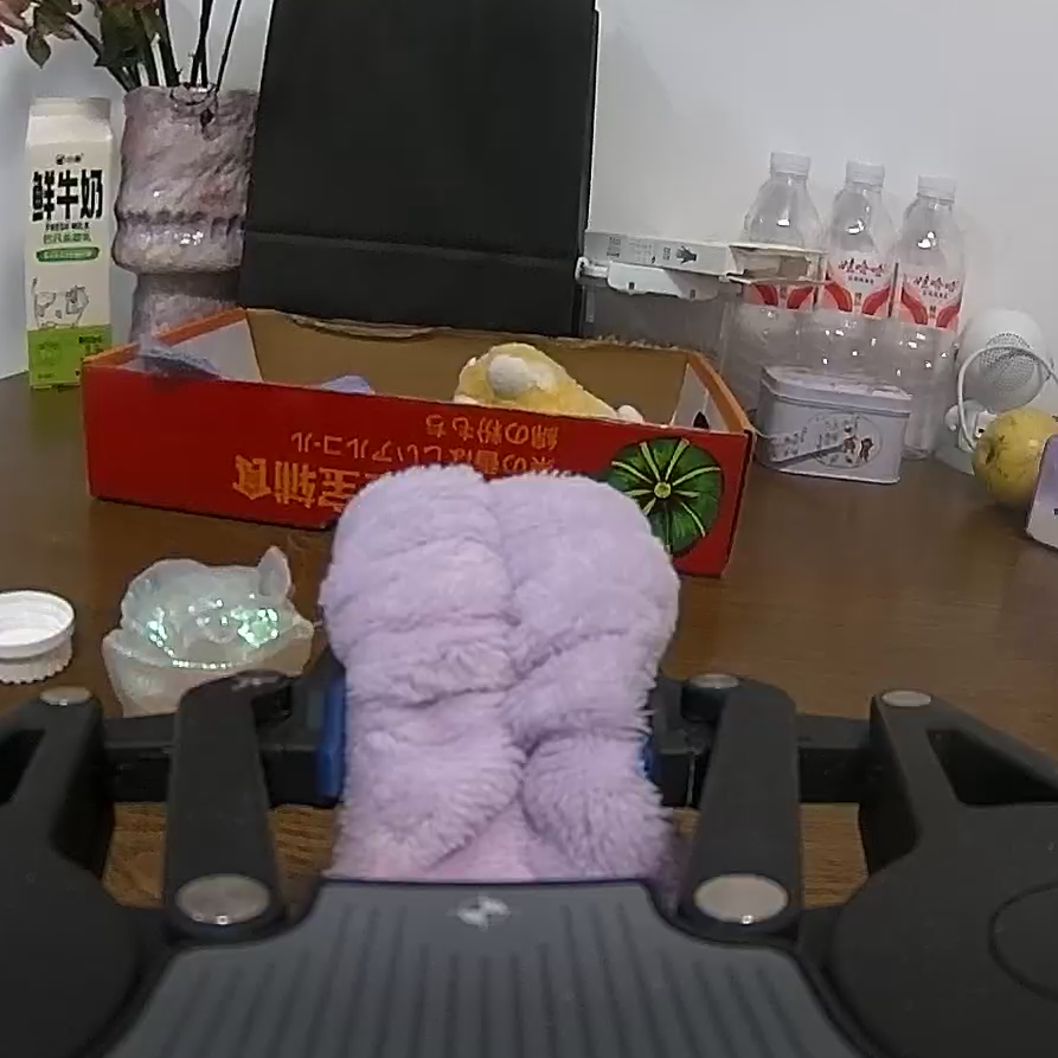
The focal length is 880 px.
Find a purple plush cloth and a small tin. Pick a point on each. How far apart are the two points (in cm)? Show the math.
Purple plush cloth: at (501, 646), depth: about 11.0 cm
Small tin: at (833, 427), depth: about 58.2 cm
Difference across the image: about 24.2 cm
Depth difference = 58.2 - 11.0 = 47.2 cm
Total distance = sqrt(difference across the image^2 + depth difference^2) = sqrt(24.2^2 + 47.2^2) = 53.0 cm
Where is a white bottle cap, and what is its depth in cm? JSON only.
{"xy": [19, 636], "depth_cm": 26.3}
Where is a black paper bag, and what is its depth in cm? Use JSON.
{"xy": [424, 160], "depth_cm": 61.8}
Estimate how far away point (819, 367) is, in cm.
65.6
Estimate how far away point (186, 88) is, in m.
0.622
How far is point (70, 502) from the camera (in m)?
0.427
